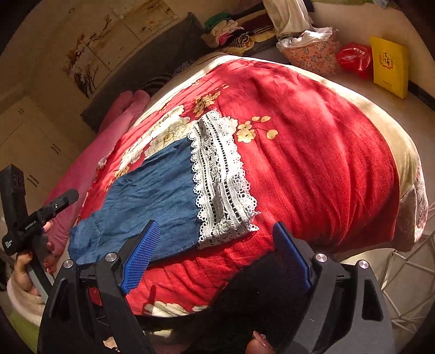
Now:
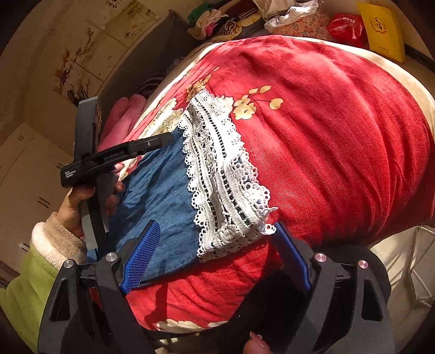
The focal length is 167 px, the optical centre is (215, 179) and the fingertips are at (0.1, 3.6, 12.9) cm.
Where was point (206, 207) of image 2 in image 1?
[208, 207]
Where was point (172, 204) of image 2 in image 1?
[178, 202]
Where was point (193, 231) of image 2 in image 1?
[194, 224]
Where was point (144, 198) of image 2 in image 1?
[149, 193]
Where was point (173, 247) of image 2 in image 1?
[176, 235]
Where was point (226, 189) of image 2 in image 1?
[227, 195]
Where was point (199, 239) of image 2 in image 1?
[200, 230]
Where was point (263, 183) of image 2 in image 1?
[253, 194]
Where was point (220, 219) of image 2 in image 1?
[219, 216]
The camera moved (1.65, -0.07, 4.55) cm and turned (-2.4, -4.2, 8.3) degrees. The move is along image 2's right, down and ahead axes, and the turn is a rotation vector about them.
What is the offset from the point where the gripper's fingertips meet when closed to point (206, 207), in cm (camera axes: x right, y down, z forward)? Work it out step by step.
In image 1: (208, 207)
Lens distortion: small
Without the rotation = (208, 207) rotated by (2.4, 4.2, -8.3) degrees = (224, 200)
Parallax in x = 224 - 206 = 18 px
Pixels from centre = 224 - 215 = 9 px
Depth = (focal length × move right - pixels from centre × move ahead) / parallax = (167 × 1.65 - 9 × 4.55) / 18 = (275.55 - 40.95) / 18 = 234.6 / 18 = 13.0 cm
Right of the camera = (x - centre x) × depth / focal length = (206 - 215) × 13.0 / 167 = -0.7 cm
Down from the camera = (y - centre y) × depth / focal length = (207 - 179) × 13.0 / 167 = 2.2 cm
From the fingertips = (right, down, depth) - fingertips = (-0.7, 2.2, 13.0) - (0.1, 3.6, 12.9) = (-0.8, -1.4, 0.1) cm
If I closed now, would that point be between the fingertips? maybe
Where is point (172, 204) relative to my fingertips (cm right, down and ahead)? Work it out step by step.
In image 1: (178, 202)
Lens distortion: small
Without the rotation = (178, 202) rotated by (2.4, 4.2, -8.3) degrees = (194, 199)
Parallax in x = 194 - 172 = 22 px
Pixels from centre = 194 - 215 = -21 px
Depth = (focal length × move right - pixels from centre × move ahead) / parallax = (167 × 1.65 - (-21) × 4.55) / 22 = (275.55 - (-95.55)) / 22 = 371.1 / 22 = 16.9 cm
Right of the camera ≈ -4.6 cm
Down from the camera ≈ 2.7 cm
From the fingertips = (right, down, depth) - fingertips = (-4.6, 2.7, 16.9) - (0.1, 3.6, 12.9) = (-4.7, -0.9, 4.0) cm
If I closed now, would that point be between the fingertips? no
